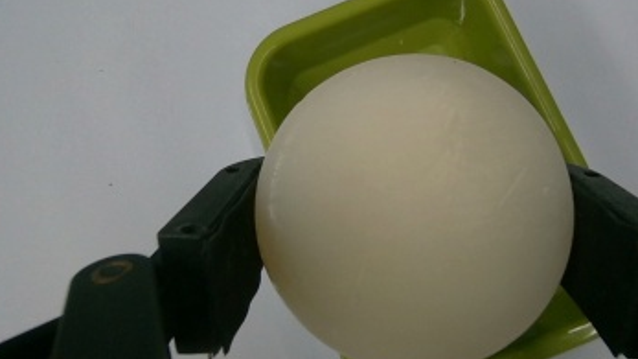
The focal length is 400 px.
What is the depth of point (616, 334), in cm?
7.0
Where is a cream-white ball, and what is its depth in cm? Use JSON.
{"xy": [412, 203], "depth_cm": 7.4}
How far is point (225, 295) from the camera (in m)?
0.069
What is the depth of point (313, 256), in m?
0.076
